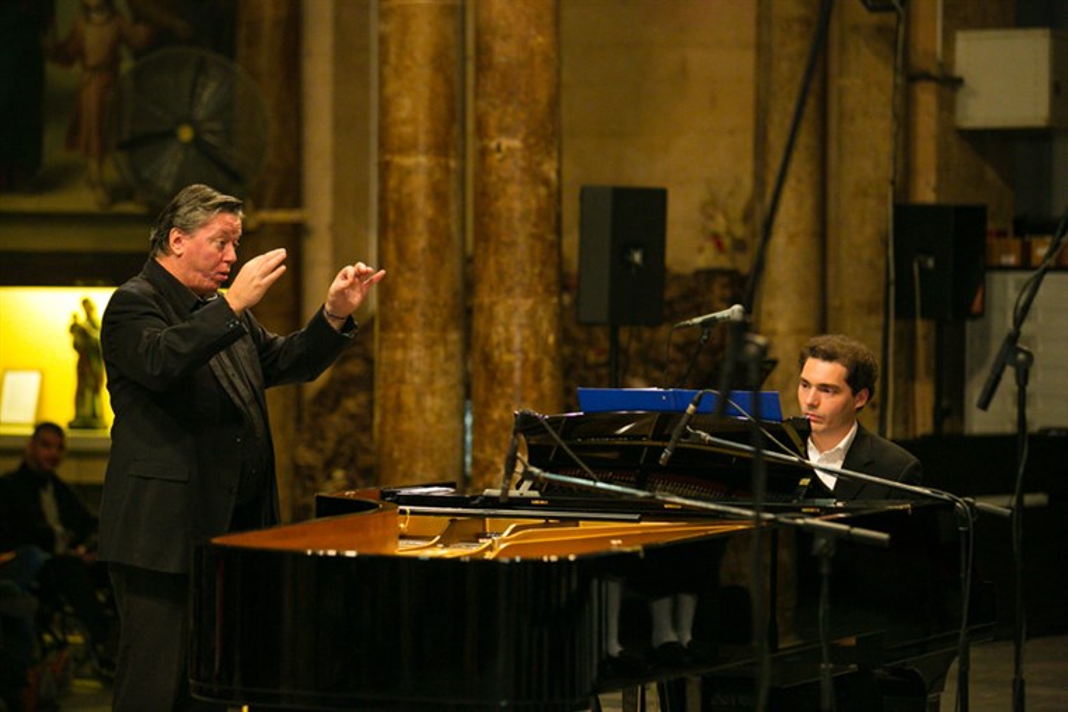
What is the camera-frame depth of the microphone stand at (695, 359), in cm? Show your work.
Edges: (709, 324), (682, 388)
Physical span parallel to the image plane ≈ 18.2 cm
Span in the image = √((709 − 682)² + (388 − 324)²) = 69 px
Focal length ≈ 3740 px
Depth = focal length × physical span / span in the image = 3740 × 18.2 / 69 = 986.5 cm
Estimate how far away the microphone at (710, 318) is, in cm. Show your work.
Edges: (673, 326), (745, 315)
Physical span parallel to the image plane ≈ 17.6 cm
Span in the image = √((745 − 673)² + (326 − 315)²) = 73 px
Depth = focal length × physical span / span in the image = 3740 × 17.6 / 73 = 901.7 cm
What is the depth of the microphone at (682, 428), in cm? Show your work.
Edges: (701, 390), (660, 466)
Physical span parallel to the image plane ≈ 21.1 cm
Span in the image = √((701 − 660)² + (466 − 390)²) = 86 px
Depth = focal length × physical span / span in the image = 3740 × 21.1 / 86 = 917.6 cm
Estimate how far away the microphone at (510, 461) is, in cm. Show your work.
Edges: (516, 430), (503, 502)
Physical span parallel to the image plane ≈ 16.6 cm
Span in the image = √((516 − 503)² + (502 − 430)²) = 73 px
Depth = focal length × physical span / span in the image = 3740 × 16.6 / 73 = 850.5 cm
